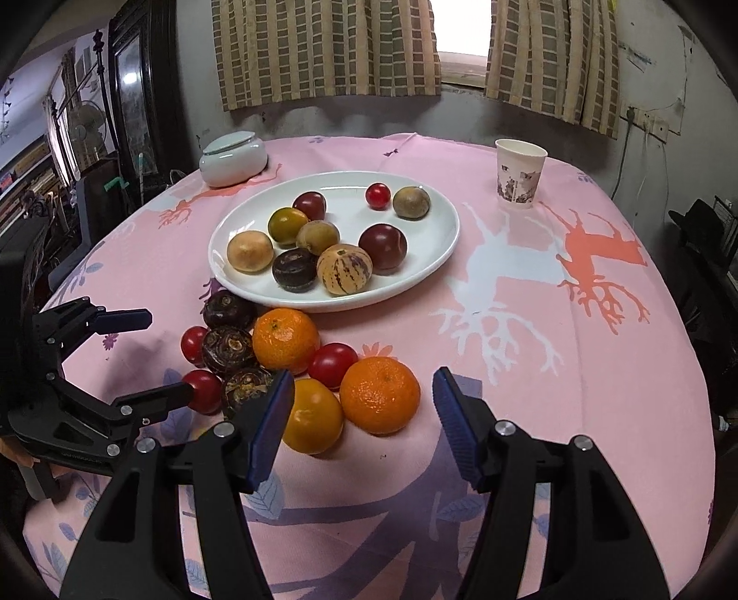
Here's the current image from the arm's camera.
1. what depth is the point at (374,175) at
The range from the camera to the point at (374,175) is 35 centimeters.
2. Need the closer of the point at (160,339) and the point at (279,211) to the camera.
Between the point at (160,339) and the point at (279,211), the lens is nearest to the point at (160,339).
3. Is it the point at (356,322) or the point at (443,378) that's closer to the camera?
Out of the point at (356,322) and the point at (443,378), closest to the camera is the point at (443,378).
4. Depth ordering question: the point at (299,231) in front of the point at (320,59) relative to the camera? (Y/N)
Y.
